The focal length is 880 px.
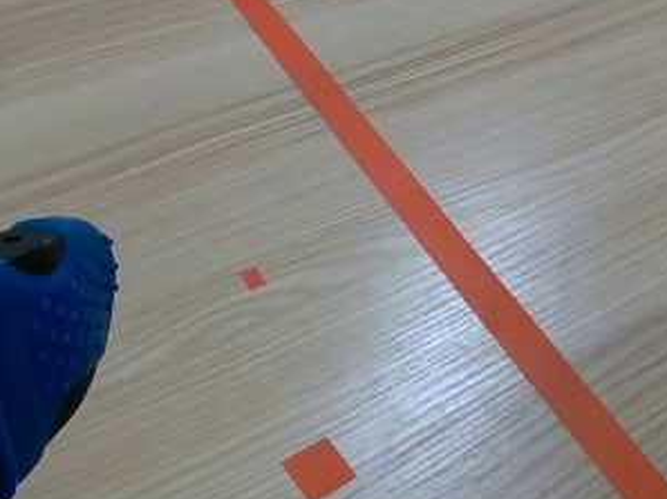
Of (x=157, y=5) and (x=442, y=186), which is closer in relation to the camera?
(x=442, y=186)

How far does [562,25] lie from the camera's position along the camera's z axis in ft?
1.635

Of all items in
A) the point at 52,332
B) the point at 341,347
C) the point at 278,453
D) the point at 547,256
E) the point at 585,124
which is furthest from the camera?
the point at 585,124

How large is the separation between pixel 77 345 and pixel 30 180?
12.65 inches

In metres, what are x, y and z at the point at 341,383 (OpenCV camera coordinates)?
(0.004, 0.052, 0.348)

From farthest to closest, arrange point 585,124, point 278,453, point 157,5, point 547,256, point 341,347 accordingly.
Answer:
1. point 157,5
2. point 585,124
3. point 547,256
4. point 341,347
5. point 278,453

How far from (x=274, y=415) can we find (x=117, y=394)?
0.195 feet

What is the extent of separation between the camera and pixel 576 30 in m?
0.496

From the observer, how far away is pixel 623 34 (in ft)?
1.629

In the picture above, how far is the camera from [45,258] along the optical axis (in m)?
0.102

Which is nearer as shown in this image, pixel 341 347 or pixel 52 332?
pixel 52 332

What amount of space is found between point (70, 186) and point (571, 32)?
28.8 centimetres

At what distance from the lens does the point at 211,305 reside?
0.369m

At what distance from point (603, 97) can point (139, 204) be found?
0.247 m

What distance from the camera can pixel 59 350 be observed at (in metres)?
0.104

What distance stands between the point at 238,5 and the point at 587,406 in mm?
294

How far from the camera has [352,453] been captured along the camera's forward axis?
1.081 ft

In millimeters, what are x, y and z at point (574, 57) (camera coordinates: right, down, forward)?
(135, -108, 481)

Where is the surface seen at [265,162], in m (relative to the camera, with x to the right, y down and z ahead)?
(-0.032, -0.042, 0.421)

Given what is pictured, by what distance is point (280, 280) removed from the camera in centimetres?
37.7

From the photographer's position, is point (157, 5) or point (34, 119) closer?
point (34, 119)

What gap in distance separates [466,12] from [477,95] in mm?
72

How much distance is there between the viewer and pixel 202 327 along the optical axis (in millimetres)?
361
